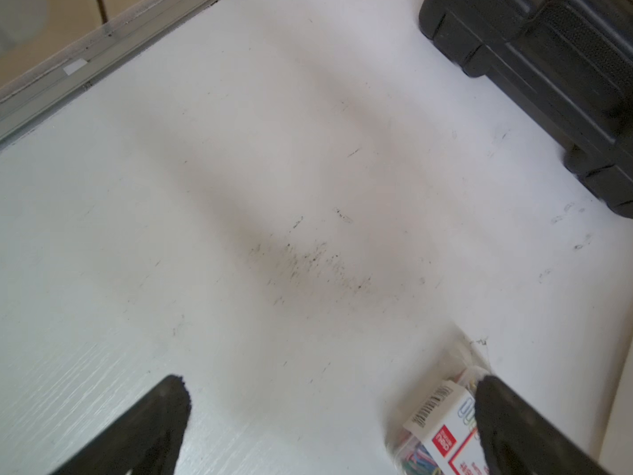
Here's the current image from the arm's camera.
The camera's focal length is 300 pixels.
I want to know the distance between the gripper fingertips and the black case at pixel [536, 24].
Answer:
It measures 25.6 cm.
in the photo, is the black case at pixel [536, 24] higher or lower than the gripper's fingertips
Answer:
The black case at pixel [536, 24] is higher in the photo.
